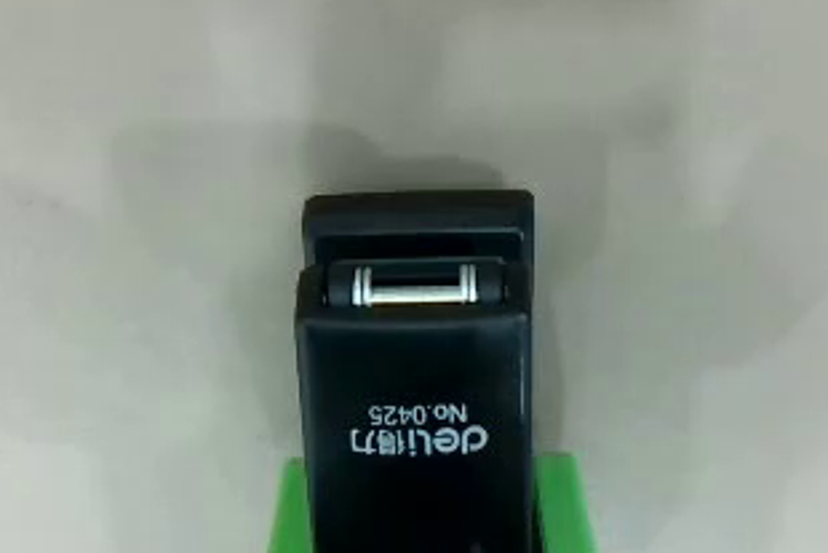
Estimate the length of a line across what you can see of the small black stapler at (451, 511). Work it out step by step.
Physical size ≈ 2.8 cm
Opposite edges: (308, 515), (538, 509)
Size in the image = √((538 − 308)² + (515 − 509)²) = 230 px
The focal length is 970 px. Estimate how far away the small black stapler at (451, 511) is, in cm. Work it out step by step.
Distance from the camera = focal length × physical size ÷ size in the image = 970 × 2.8 ÷ 230 = 11.8 cm
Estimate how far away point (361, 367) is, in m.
0.111
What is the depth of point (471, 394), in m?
0.111
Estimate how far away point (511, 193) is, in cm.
13.6
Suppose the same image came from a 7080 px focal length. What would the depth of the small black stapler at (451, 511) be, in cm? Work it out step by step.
Distance from the camera = focal length × physical size ÷ size in the image = 7080 × 2.8 ÷ 230 = 86.2 cm
